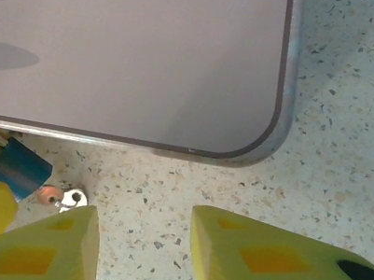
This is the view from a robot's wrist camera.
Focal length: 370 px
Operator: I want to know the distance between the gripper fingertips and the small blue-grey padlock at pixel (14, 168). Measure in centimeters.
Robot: About 9.4 cm.
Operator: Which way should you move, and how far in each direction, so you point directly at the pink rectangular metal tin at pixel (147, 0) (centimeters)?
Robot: Right 0.1 cm; up 4.5 cm.
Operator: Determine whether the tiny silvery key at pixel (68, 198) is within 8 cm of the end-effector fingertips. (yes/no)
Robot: No.
